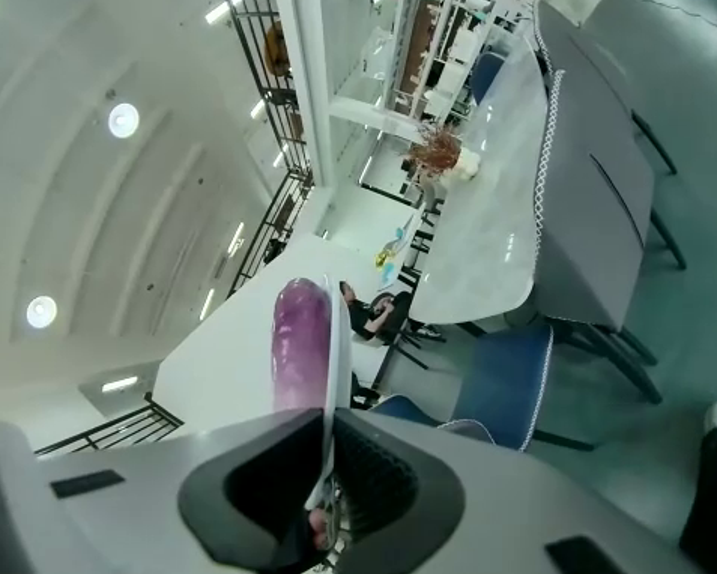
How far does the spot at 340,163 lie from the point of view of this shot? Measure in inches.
Its depth is about 218 inches.
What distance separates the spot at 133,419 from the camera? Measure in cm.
That's 256 centimetres.
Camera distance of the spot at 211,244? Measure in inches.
Roughly 254 inches from the viewpoint.
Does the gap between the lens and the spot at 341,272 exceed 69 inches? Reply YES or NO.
YES
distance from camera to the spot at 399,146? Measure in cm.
The camera is 766 centimetres from the spot at 399,146.
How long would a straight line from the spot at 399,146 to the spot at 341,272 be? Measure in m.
Estimated: 6.60 metres.
